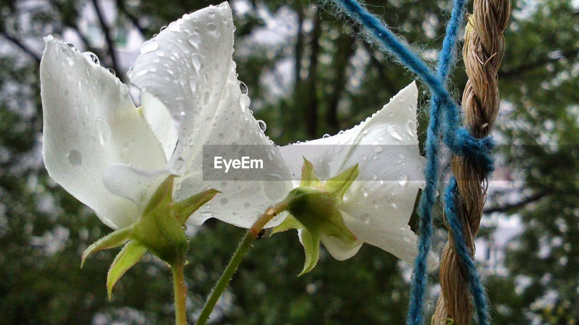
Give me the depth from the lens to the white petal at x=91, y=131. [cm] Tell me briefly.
Around 12.5 cm.

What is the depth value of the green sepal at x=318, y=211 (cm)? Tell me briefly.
Close to 13.2 cm.

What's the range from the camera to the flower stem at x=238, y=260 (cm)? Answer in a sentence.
I'd say 12.3 cm.

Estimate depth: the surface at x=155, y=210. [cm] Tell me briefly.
12.4 cm from the camera.

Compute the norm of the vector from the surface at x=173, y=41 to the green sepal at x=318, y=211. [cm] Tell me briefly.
Just about 4.1 cm.

